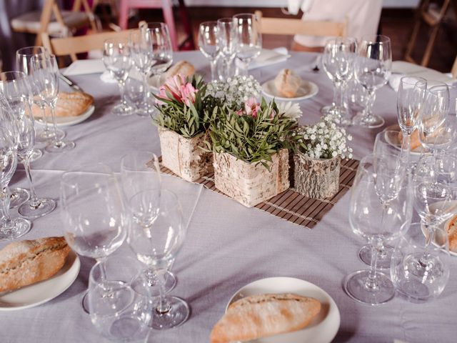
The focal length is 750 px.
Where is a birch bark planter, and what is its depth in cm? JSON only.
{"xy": [250, 178], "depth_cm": 130.0}
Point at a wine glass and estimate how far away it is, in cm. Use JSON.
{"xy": [375, 231], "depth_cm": 111.7}
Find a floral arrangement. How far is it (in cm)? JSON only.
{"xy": [253, 131], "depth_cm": 129.6}
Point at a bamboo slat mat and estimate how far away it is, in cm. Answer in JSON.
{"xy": [293, 199], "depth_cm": 134.7}
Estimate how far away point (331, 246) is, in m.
1.24
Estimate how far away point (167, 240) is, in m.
1.08
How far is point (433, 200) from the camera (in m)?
1.21
